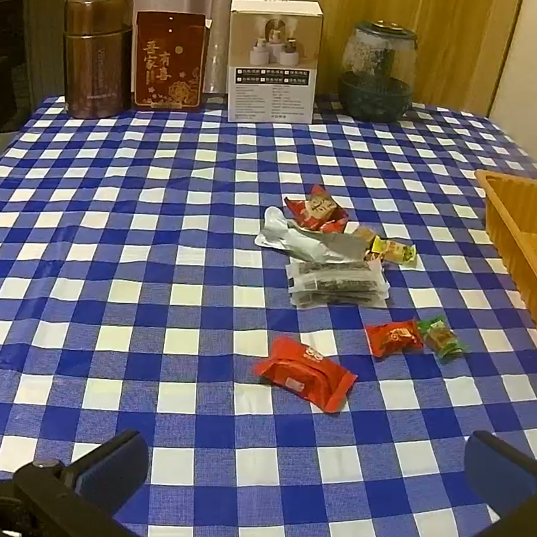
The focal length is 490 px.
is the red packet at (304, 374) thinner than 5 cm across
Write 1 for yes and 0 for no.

1

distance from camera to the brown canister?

61.2 cm, roughly.

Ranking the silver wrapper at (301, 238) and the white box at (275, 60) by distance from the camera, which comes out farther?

The white box is further.

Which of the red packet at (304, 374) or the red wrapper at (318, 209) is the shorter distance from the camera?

The red packet.

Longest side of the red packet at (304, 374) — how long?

Roughly 6.4 cm at its longest.

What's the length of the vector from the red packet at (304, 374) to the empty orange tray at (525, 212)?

38.3 cm

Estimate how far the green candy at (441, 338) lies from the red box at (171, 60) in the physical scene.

approx 57.2 cm

